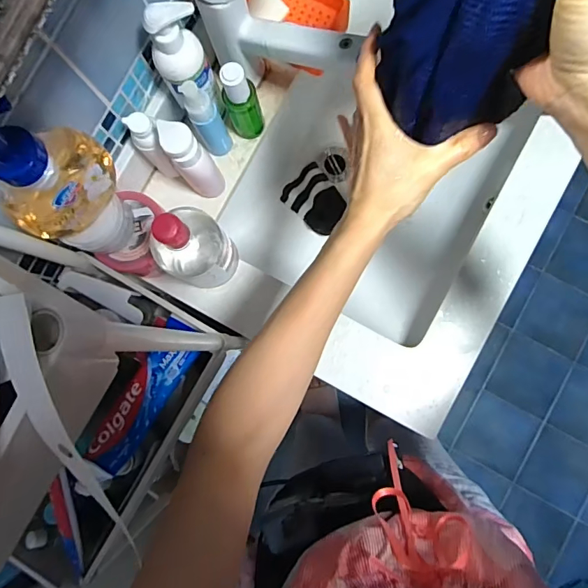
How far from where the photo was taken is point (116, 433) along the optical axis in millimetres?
435

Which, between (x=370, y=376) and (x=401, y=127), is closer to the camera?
(x=401, y=127)

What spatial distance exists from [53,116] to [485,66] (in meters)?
0.369

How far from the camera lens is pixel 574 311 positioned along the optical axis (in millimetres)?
1353

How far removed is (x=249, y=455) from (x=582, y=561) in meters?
1.375

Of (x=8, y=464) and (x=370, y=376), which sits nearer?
(x=8, y=464)

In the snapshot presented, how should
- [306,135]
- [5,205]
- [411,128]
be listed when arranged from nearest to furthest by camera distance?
[411,128] < [5,205] < [306,135]

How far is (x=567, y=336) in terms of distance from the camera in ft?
4.471

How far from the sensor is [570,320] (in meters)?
1.359

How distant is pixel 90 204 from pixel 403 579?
1.353 ft

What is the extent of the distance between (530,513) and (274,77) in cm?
133.0

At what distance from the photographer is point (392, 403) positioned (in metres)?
0.531

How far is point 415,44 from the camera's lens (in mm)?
298

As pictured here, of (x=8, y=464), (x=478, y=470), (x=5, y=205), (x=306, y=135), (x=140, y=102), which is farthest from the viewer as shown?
(x=478, y=470)

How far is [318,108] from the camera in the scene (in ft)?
2.255

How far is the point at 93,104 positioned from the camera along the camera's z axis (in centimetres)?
44.9

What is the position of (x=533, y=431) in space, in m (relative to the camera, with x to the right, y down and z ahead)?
(0.703, 0.404, 1.310)

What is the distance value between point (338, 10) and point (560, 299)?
1.172 meters

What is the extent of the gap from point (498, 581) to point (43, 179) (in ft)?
1.534

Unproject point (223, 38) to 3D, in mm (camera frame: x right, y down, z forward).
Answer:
(-77, -276, 483)

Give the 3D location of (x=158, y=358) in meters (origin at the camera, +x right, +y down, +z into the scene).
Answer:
(-0.144, 0.068, 0.473)

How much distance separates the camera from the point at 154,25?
1.304 feet

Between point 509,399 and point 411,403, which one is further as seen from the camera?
point 509,399
